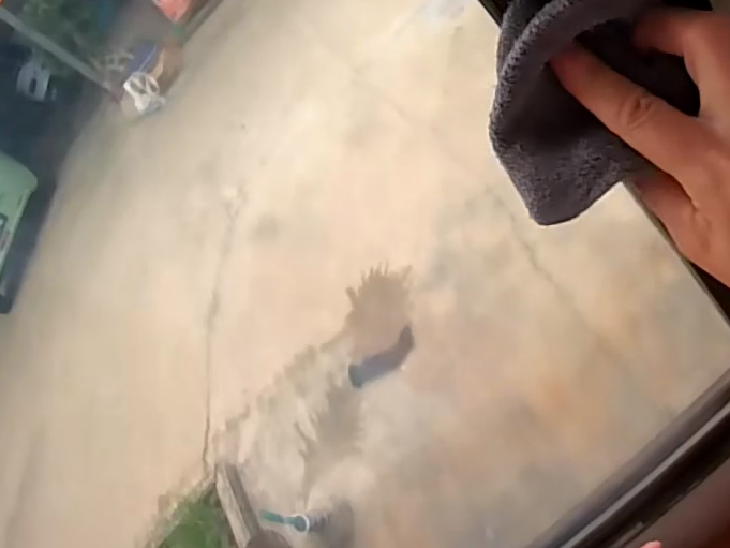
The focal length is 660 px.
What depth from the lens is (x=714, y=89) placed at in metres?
0.192

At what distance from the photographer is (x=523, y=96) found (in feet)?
0.713

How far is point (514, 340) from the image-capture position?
72.30 inches

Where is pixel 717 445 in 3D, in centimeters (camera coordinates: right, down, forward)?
(41.8, 22.0, 70.6)

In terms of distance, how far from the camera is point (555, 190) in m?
0.229

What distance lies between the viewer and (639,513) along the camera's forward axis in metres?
0.744

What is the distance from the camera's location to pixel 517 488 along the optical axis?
172.4 centimetres

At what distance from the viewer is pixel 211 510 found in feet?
7.974

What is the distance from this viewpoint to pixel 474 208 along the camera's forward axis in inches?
84.53

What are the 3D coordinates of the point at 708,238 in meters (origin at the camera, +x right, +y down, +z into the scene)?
(0.123, -0.012, 0.215)

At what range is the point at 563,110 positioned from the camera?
0.223 metres
